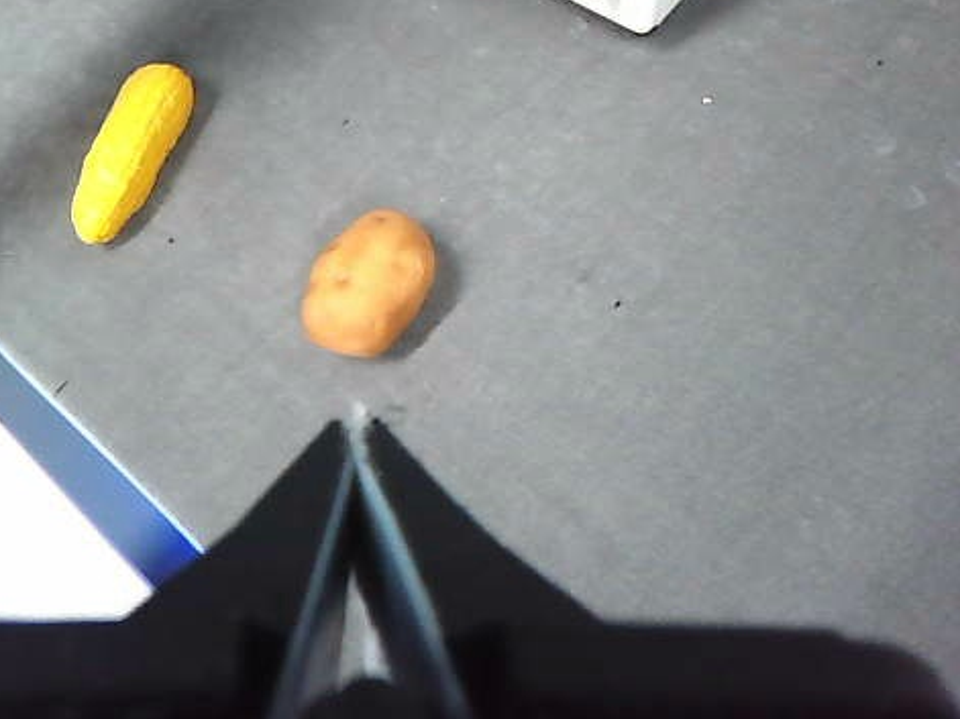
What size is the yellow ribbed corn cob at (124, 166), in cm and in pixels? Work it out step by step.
Actual size ~ 13.0 cm
Edges: (86, 243), (174, 66)
Apparent size = sqrt((174 - 86)**2 + (243 - 66)**2) = 198 px
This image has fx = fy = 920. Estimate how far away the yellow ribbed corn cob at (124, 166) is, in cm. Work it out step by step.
Distance from the camera = focal length * actual size / apparent size = 920 * 13.0 / 198 = 60.4 cm
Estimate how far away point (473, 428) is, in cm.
49.8
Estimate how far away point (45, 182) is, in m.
0.613
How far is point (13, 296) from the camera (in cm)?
57.4
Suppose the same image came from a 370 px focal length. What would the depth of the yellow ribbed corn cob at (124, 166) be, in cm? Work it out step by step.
Distance from the camera = focal length * actual size / apparent size = 370 * 13.0 / 198 = 24.3 cm
